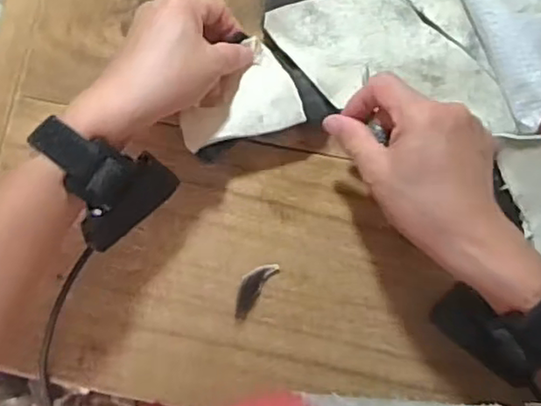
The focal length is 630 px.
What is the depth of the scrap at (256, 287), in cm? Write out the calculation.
Edges: (276, 264), (236, 321)
Actual size: about 5.1 cm
Size in the image = sqrt((276 - 236)^2 + (321 - 264)^2) = 70 px
Depth = focal length * actual size / size in the image = 630 * 5.1 / 70 = 45.9 cm
